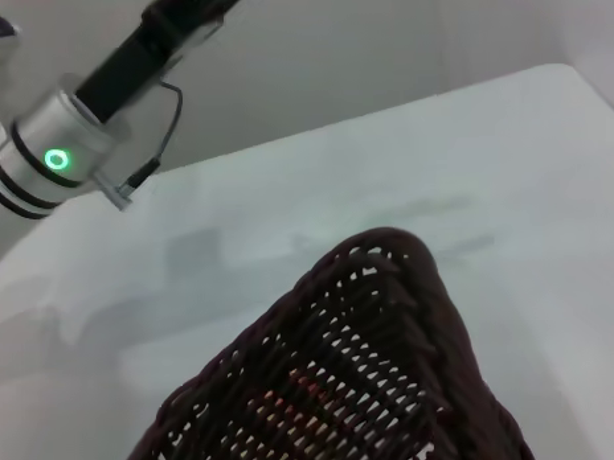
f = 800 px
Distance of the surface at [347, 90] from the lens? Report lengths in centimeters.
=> 98.8 centimetres.
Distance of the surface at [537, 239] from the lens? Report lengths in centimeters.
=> 58.9 centimetres.
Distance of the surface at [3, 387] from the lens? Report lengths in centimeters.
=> 63.6 centimetres.
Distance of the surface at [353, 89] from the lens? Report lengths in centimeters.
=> 99.0 centimetres.
